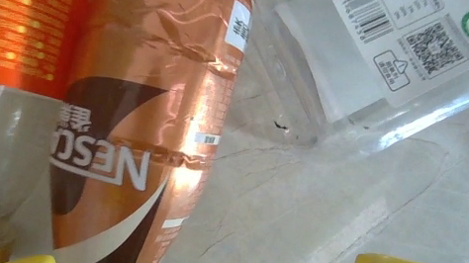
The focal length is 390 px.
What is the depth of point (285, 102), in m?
0.18
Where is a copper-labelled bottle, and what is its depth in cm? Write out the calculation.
Pixel: (150, 157)
Opposite edges: (54, 141), (204, 182)
Size in pixels = √((204 − 54)² + (182 − 141)²) = 156 px
True size ≈ 5.1 cm
Depth = focal length × true size ÷ size in pixels = 390 × 5.1 ÷ 156 = 12.7 cm
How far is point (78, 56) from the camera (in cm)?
12.7
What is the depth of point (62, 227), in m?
0.13
